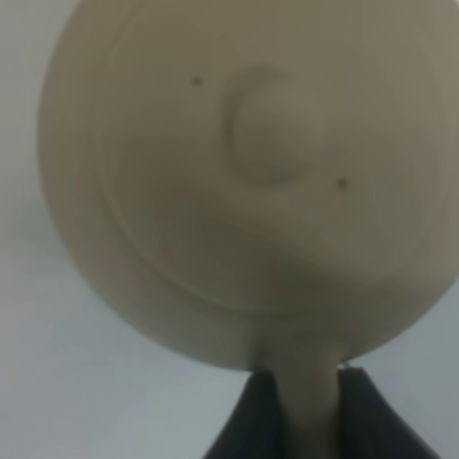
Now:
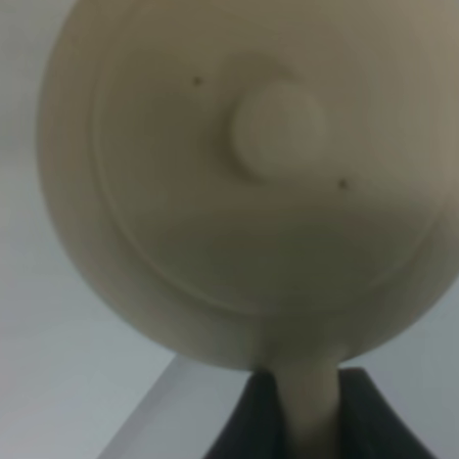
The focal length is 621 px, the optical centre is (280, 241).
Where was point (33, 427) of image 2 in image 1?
out of view
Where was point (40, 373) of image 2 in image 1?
[137, 405]
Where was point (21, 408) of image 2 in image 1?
[125, 444]
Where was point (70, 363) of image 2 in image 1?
[165, 392]
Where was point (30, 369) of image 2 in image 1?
[126, 401]
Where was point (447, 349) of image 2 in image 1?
out of view
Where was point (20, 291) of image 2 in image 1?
[101, 315]
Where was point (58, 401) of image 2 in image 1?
[161, 435]
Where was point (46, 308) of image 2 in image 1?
[130, 332]
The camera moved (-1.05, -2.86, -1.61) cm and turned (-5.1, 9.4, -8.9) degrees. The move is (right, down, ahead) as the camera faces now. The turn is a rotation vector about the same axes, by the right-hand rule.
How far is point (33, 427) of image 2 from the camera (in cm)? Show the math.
Same point in image 1: out of view, so can't triangulate
Depth by eye ≈ 34.7 cm
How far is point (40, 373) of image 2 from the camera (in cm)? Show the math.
Same point in image 1: (137, 405)
Lens distortion: small
Without the rotation = (137, 405) rotated by (5.1, -9.4, 8.9) degrees = (8, 322)
Disparity in y = 322 − 373 = -51 px
Pixels from centre = 322 − 241 = 81 px
Depth = (focal length × move down − pixels from centre × move ahead) / disparity = (621 × (-2.86) − 81 × (-1.61)) / (-51) = (-1776.06 − (-130.41)) / (-51) = -1645.65 / (-51) = 32.3 cm
